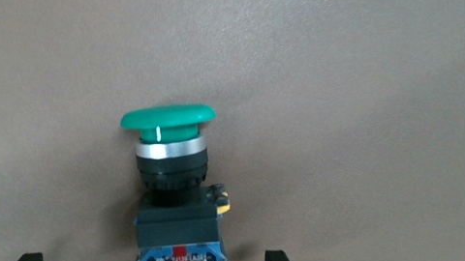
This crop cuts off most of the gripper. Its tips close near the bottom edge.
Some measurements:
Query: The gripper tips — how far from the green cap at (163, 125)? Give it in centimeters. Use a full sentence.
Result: Right now, the green cap at (163, 125) is 6.2 centimeters from the gripper tips.
